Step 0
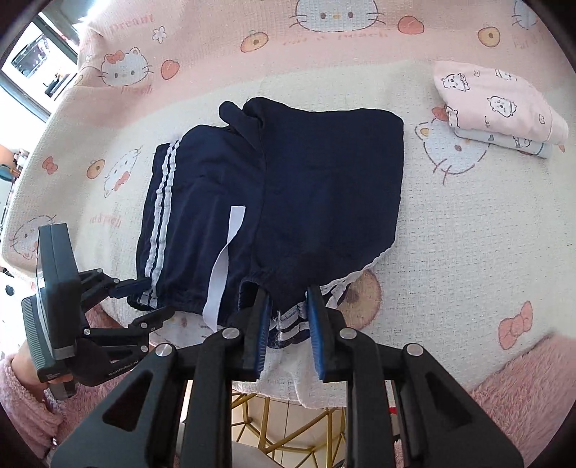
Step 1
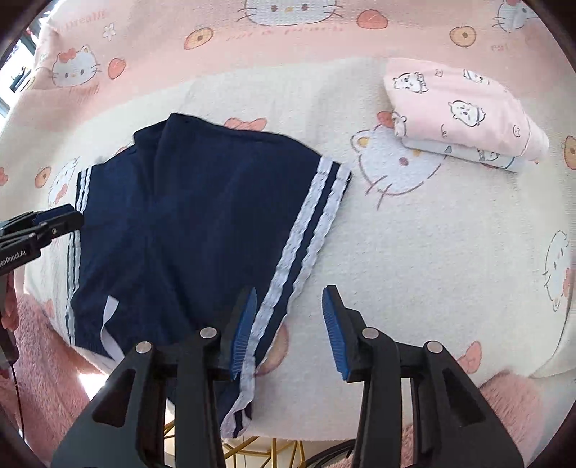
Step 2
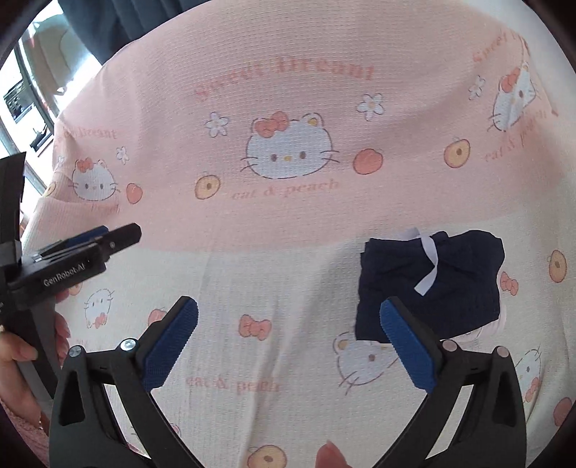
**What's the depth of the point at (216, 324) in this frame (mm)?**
~360 millimeters

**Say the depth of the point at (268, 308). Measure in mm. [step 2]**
~357 millimeters

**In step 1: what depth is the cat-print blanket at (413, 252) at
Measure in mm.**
~150 millimeters

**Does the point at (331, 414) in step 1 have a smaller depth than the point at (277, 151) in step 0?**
yep

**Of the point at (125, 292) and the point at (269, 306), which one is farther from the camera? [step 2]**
the point at (125, 292)

